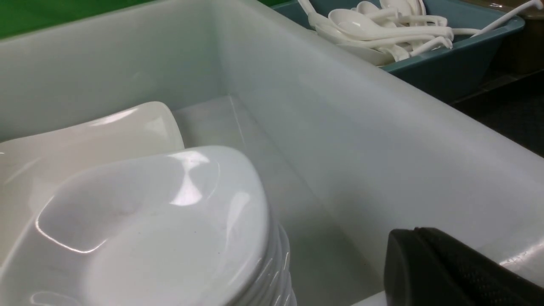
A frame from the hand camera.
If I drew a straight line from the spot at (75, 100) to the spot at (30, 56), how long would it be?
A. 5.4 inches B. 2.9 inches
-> B. 2.9 inches
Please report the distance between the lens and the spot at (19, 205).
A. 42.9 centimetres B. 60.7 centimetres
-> A. 42.9 centimetres
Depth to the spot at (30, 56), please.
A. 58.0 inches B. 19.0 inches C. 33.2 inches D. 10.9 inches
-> B. 19.0 inches
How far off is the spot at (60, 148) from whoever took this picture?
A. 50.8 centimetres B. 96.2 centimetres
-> A. 50.8 centimetres
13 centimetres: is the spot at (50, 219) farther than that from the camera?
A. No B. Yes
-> B. Yes
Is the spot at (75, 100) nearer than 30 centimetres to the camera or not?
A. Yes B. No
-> B. No
